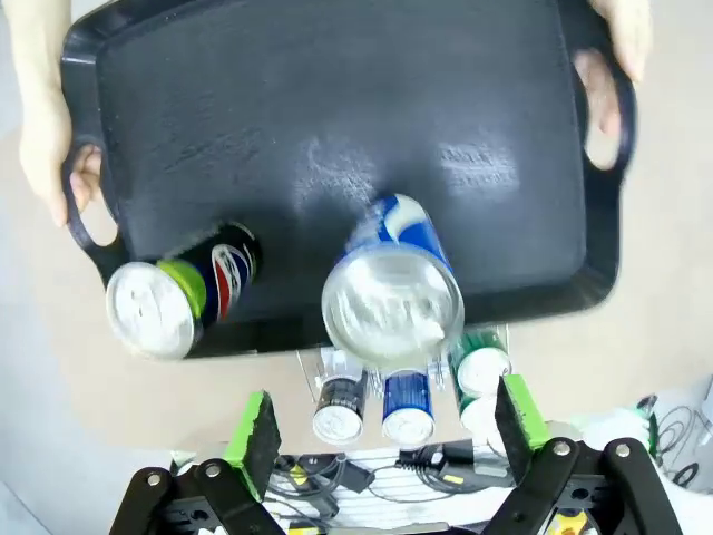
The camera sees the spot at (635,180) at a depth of 15.9 inches.
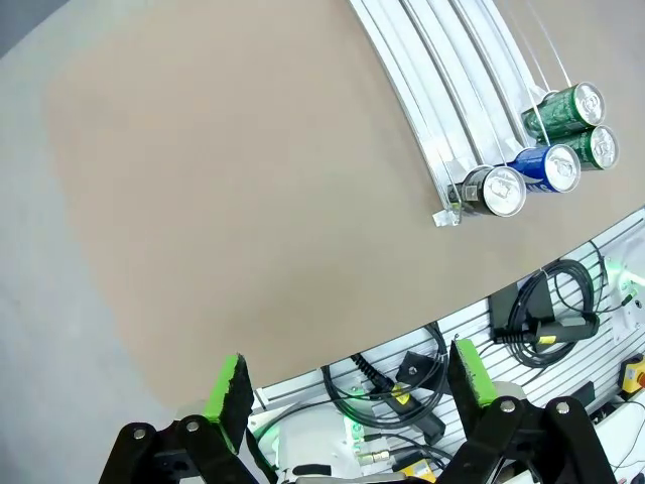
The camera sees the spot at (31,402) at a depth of 44.6 inches.
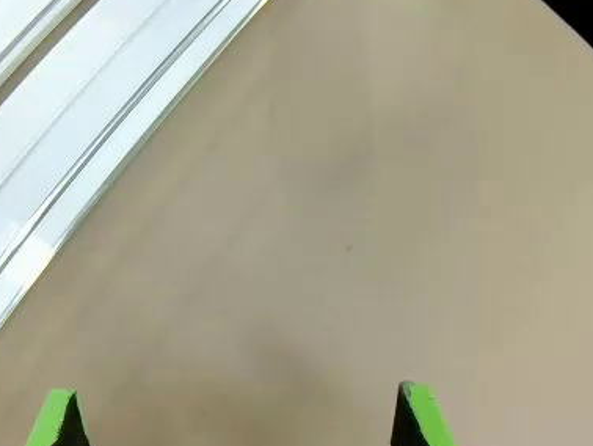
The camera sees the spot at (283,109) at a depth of 10.8 inches.
